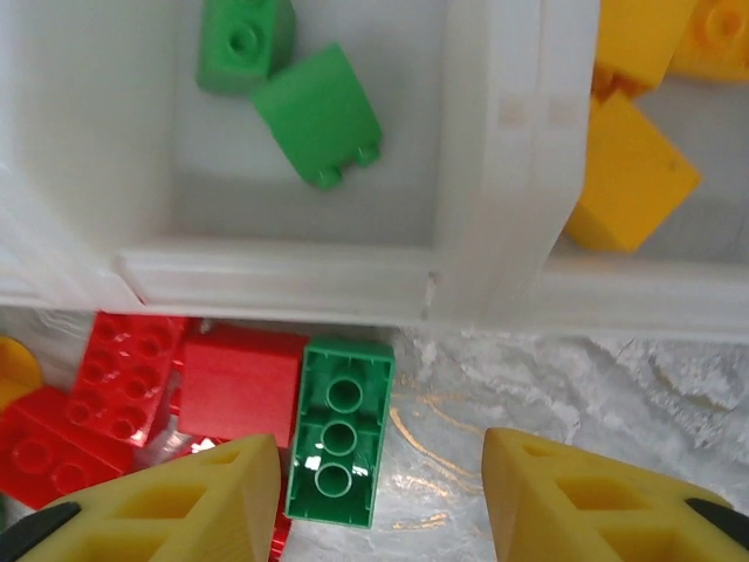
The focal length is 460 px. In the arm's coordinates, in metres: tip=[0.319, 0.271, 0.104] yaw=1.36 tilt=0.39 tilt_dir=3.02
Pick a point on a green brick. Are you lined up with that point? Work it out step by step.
Green brick: at (248, 34)
Going straight down, the gripper lands at: (386, 374)
Error right in the image ≈ -0.040 m
Error up in the image ≈ 0.110 m
Image right, in the arm's axes = (cos(yaw), sin(yaw)) = (cos(1.36), sin(1.36)) = (0.209, 0.978)
Image up, in the arm's axes = (-sin(yaw), cos(yaw)) = (-0.978, 0.209)
Move = error right × image right + error up × image up = -0.040 × (0.209, 0.978) + 0.110 × (-0.978, 0.209) = (-0.116, -0.016) m
New position = tip + move = (0.319, 0.271) + (-0.116, -0.016) = (0.203, 0.255) m
Length of the move = √((-0.116)² + (-0.016)²) = 0.117 m
Lined up (within 0.02 m)? 0.117 ≥ 0.02, so no
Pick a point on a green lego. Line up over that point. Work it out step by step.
Green lego: at (346, 375)
Going straight down, the gripper lands at: (386, 374)
Error right in the image ≈ -0.013 m
Error up in the image ≈ 0.000 m
Image right, in the arm's axes = (cos(yaw), sin(yaw)) = (cos(1.36), sin(1.36)) = (0.209, 0.978)
Image up, in the arm's axes = (-sin(yaw), cos(yaw)) = (-0.978, 0.209)
Move = error right × image right + error up × image up = -0.013 × (0.209, 0.978) + 0.000 × (-0.978, 0.209) = (-0.003, -0.013) m
New position = tip + move = (0.319, 0.271) + (-0.003, -0.013) = (0.316, 0.258) m
Length of the move = √((-0.003)² + (-0.013)²) = 0.013 m
Already lined up (within 0.02 m)? 0.013 < 0.02, so yes
